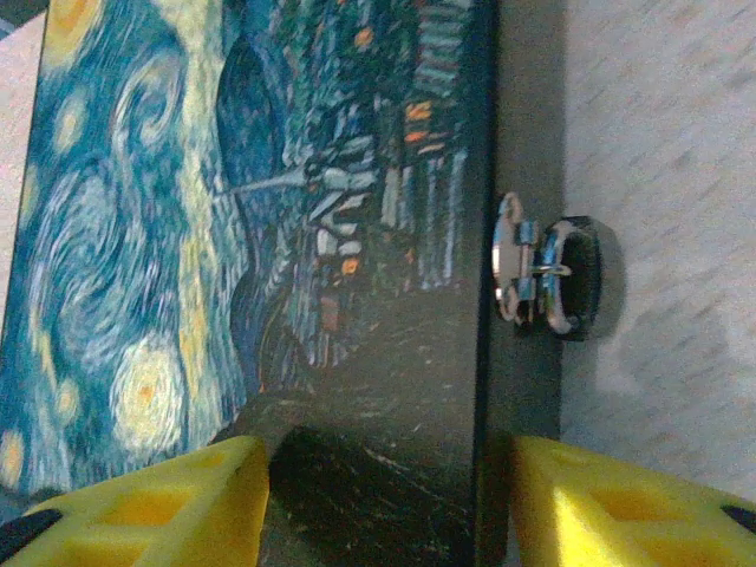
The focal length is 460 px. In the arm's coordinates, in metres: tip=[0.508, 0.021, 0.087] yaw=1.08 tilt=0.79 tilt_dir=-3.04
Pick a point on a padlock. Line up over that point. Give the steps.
Padlock: at (549, 278)
Spot straight below the gripper: (386, 460)
Gap right in the image ~ 0.030 m
Gap up in the image ~ 0.039 m
Image right, in the arm's axes = (cos(yaw), sin(yaw)) = (cos(1.08), sin(1.08)) = (0.471, 0.882)
Image up, in the arm's axes = (-sin(yaw), cos(yaw)) = (-0.882, 0.471)
Move = gap right * image right + gap up * image up = 0.030 * (0.471, 0.882) + 0.039 * (-0.882, 0.471) = (-0.020, 0.045) m
Target = tip + move = (0.508, 0.021) + (-0.020, 0.045) = (0.488, 0.066) m
Length of the move = sqrt((-0.020)**2 + 0.045**2) = 0.049 m
Lined up already (within 0.02 m)? 0.049 >= 0.02, so no
